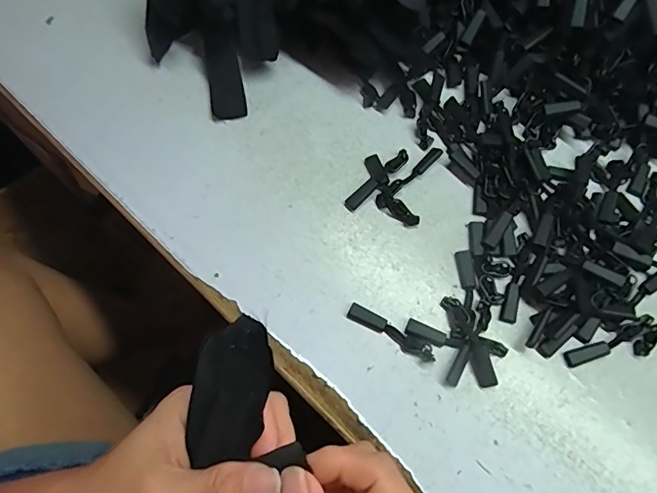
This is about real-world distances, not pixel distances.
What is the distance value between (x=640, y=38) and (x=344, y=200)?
22.2 cm

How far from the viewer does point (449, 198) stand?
31.4 cm

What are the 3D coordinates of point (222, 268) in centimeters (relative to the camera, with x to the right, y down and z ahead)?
(-6.8, 1.4, 30.1)

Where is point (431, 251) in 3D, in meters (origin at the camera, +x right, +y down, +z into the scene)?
(0.066, 0.003, 0.302)

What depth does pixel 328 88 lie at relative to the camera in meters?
0.35

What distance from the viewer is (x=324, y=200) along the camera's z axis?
31.6 cm

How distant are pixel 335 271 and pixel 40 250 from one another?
49.9 centimetres

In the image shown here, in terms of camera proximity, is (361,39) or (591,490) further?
(361,39)

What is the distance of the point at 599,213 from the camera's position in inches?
11.61

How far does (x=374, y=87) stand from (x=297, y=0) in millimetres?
79

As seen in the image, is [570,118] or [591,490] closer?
[591,490]

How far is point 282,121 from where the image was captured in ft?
1.11

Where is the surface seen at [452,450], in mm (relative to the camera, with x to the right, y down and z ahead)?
(68, 113, 261)

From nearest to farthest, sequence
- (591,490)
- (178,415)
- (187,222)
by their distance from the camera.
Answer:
(178,415), (591,490), (187,222)

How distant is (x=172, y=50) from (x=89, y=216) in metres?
0.36

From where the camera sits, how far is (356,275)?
0.30 meters

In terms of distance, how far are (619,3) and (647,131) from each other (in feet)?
0.27

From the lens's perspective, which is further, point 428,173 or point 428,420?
point 428,173

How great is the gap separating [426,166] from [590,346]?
14.9cm

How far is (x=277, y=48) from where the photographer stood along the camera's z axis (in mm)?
338

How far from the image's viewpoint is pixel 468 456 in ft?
0.85

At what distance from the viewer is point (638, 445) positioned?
25.9 centimetres

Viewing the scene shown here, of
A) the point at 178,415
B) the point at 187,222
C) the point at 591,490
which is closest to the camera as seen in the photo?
the point at 178,415
